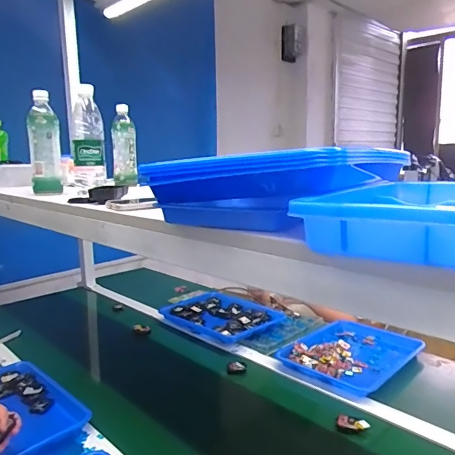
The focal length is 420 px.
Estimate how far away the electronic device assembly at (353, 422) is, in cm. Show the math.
Opposite edges: (335, 421), (370, 426)
Physical span ~ 6.6 cm
Span in the image = sqrt((370 - 335)**2 + (426 - 421)**2) = 35 px
Distance from the camera = focal length * physical span / span in the image = 420 * 6.6 / 35 = 79.2 cm
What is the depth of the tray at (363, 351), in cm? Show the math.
Opposite edges: (274, 356), (424, 343)
Physical span ~ 37.5 cm
Span in the image = sqrt((424 - 274)**2 + (356 - 343)**2) = 151 px
Distance from the camera = focal length * physical span / span in the image = 420 * 37.5 / 151 = 104.3 cm
